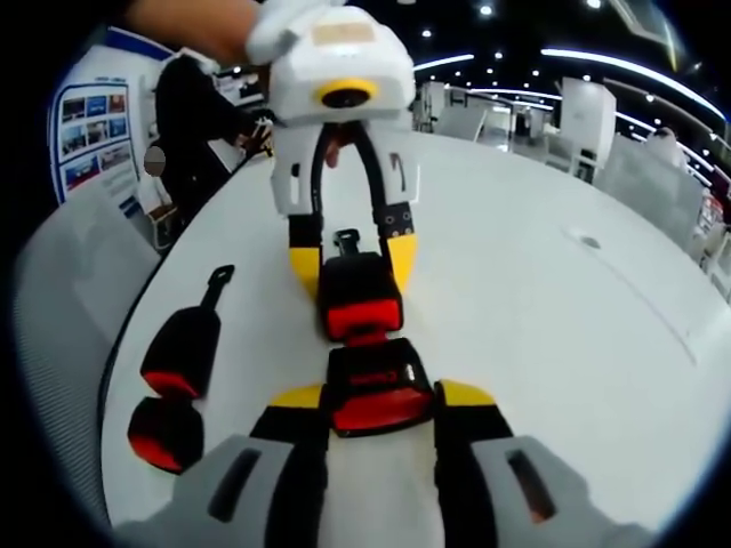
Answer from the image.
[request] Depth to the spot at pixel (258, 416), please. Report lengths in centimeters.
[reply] 11.3 cm.
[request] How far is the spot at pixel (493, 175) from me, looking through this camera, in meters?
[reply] 0.481 m.
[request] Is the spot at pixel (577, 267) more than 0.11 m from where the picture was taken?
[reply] Yep.
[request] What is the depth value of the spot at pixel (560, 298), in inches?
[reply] 6.7 in.
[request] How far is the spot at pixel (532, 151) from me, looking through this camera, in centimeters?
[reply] 389.7 cm.
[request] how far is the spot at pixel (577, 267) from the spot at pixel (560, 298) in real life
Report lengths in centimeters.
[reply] 7.8 cm.
